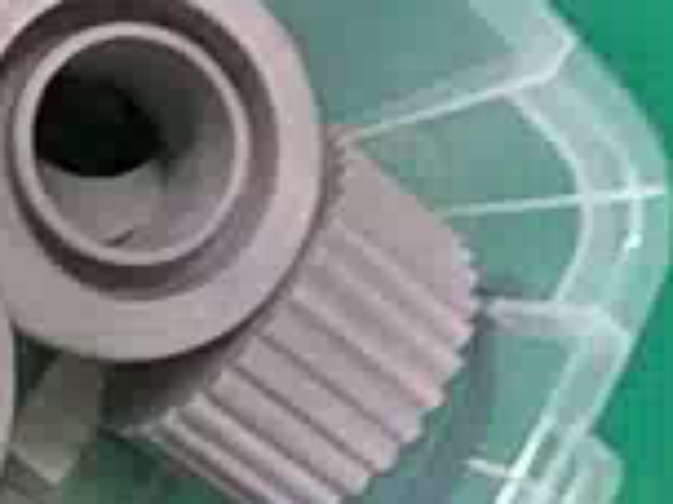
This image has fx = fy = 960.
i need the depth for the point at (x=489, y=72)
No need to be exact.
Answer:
25cm
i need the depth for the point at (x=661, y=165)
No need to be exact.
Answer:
25cm
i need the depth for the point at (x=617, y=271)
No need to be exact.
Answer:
24cm
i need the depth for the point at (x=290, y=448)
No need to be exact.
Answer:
24cm
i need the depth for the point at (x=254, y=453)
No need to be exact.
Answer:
24cm
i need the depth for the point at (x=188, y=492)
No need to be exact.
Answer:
32cm
